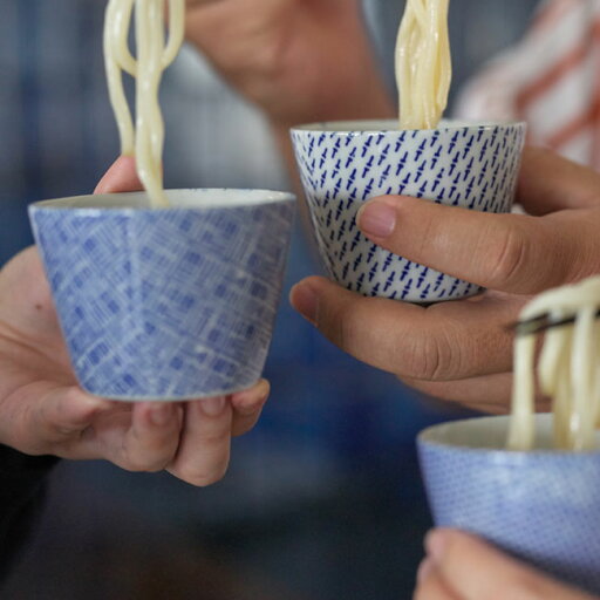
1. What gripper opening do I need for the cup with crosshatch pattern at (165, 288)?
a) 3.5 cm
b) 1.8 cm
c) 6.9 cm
c)
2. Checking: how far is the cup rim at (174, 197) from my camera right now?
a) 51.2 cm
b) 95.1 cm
a)
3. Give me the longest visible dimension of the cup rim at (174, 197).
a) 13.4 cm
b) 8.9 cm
b)
